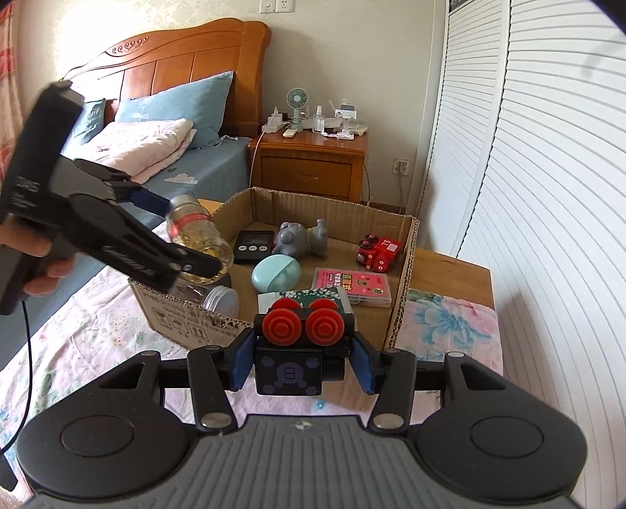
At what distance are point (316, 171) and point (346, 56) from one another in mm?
643

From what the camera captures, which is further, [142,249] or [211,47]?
[211,47]

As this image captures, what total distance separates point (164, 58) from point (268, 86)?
23.98 inches

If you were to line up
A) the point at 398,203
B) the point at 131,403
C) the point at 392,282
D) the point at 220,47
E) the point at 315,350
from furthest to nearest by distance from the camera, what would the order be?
the point at 398,203
the point at 220,47
the point at 392,282
the point at 315,350
the point at 131,403

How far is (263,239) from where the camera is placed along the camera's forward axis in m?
0.399

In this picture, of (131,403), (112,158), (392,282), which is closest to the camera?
(131,403)

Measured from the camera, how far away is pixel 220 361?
0.097 meters

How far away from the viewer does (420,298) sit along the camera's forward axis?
34.4 centimetres

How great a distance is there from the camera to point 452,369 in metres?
0.075

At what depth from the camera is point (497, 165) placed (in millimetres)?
520

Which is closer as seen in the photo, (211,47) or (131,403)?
(131,403)

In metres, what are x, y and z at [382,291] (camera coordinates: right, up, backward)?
(0.086, -0.025, -0.311)

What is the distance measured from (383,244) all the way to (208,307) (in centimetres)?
22.8

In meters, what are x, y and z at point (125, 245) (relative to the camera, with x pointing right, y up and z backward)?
(-0.098, 0.013, -0.139)

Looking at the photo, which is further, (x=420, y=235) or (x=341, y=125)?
(x=420, y=235)

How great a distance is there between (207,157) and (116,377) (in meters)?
1.109

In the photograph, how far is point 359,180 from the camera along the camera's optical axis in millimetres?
1111

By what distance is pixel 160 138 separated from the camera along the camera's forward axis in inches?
36.39

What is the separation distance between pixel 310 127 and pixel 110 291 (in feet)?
3.852

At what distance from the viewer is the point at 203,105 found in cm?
105.6

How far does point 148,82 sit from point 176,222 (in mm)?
1534

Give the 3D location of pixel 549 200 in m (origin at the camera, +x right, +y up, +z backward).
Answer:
(0.388, 0.109, -0.328)

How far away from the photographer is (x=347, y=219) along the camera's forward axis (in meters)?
0.402
